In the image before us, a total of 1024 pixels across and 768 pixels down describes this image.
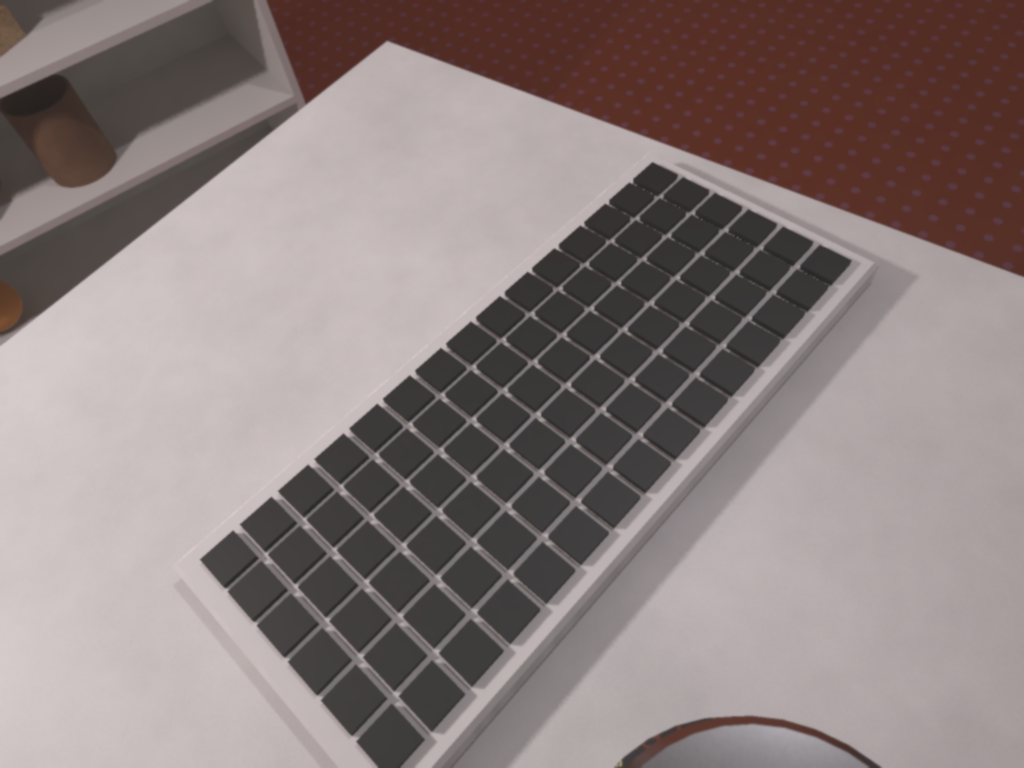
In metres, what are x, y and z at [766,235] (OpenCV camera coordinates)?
(0.119, -0.069, 0.355)

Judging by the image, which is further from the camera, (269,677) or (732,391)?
(732,391)

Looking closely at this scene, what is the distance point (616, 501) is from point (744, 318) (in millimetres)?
106

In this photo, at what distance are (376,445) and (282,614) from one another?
0.074 m

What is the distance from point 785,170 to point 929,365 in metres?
1.348

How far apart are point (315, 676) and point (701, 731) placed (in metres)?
0.159

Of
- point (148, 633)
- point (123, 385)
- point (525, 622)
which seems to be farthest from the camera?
point (123, 385)

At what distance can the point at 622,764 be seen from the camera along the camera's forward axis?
16.3 centimetres

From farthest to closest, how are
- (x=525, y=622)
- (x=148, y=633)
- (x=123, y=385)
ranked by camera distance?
1. (x=123, y=385)
2. (x=148, y=633)
3. (x=525, y=622)

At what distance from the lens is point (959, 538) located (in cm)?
28.3

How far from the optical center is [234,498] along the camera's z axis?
0.325 m

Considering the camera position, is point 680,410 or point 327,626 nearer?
point 327,626

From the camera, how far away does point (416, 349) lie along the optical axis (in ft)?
1.178

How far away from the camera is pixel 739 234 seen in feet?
1.169

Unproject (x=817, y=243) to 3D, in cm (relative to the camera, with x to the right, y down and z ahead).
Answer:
(14.2, -6.5, 35.2)

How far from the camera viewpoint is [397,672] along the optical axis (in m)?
0.261

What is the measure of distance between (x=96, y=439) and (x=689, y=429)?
0.266 metres

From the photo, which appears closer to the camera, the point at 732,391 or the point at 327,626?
the point at 327,626

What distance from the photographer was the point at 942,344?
1.085ft

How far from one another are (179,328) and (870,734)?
346 mm

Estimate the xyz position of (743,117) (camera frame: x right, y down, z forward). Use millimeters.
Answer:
(504, -580, 1651)

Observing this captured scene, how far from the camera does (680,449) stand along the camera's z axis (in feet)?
0.973

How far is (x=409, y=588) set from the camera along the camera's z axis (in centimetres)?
27.7
